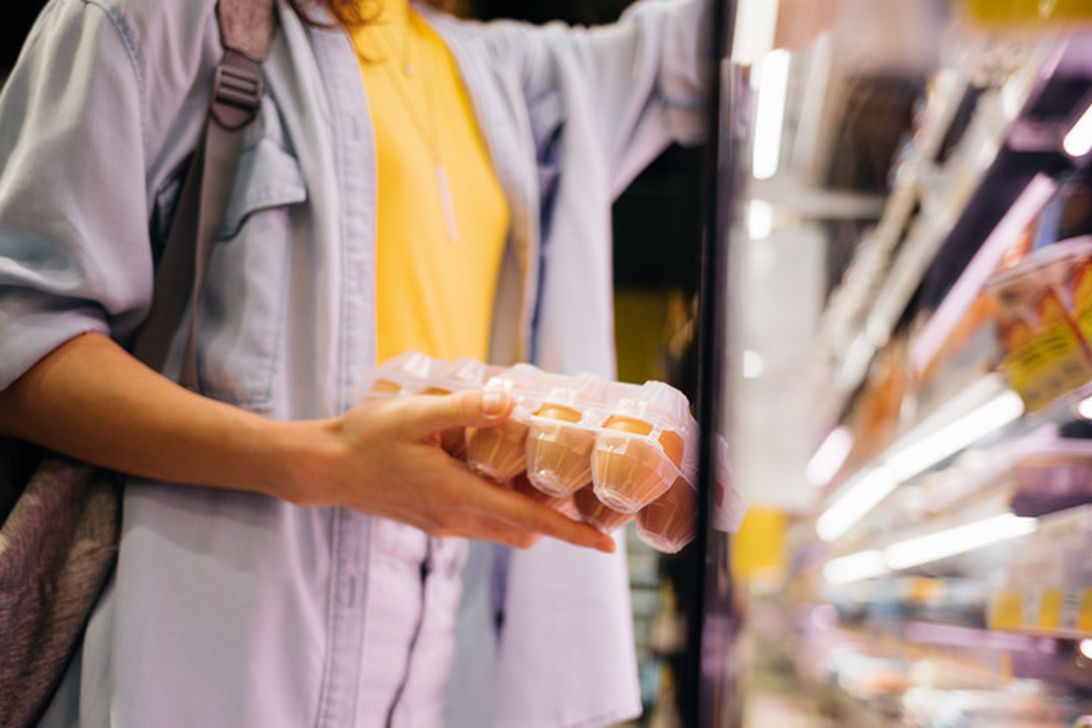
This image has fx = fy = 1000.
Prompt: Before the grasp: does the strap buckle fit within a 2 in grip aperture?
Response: yes

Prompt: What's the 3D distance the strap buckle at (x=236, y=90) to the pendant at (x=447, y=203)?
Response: 6.4 in

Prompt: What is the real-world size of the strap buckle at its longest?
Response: 1.9 in

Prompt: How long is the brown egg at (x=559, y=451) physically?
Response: 1.9 in

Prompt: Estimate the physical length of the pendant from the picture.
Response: 2.2 in

